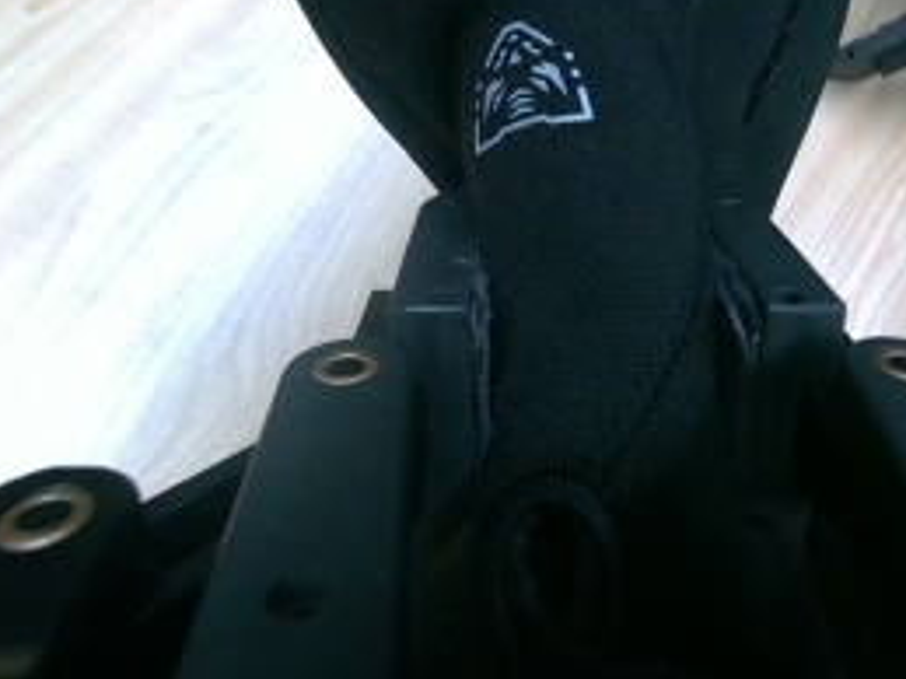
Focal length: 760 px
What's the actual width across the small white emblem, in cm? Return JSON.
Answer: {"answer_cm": 1.4}
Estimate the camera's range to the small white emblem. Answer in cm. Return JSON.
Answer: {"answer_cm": 9.6}
